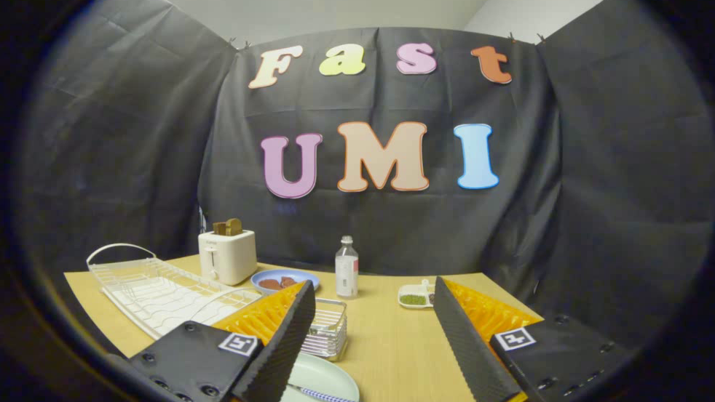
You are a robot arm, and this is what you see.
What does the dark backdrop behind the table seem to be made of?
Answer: Black fabric
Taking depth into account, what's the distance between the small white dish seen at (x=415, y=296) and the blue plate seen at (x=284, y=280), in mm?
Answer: About 392 millimetres
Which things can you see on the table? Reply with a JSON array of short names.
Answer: ["toaster", "bread", "wire rack", "wire basket", "plates", "bottle", "small divided dish"]
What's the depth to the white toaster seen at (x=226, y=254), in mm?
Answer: About 593 millimetres
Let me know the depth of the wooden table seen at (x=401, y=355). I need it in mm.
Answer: About 323 millimetres
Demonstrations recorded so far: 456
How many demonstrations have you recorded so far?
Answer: 456 demonstrations
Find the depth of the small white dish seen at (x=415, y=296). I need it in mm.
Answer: About 551 millimetres
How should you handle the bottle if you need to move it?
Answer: Grip it gently around the middle and keep it upright so it doesn't tip or get crushed.
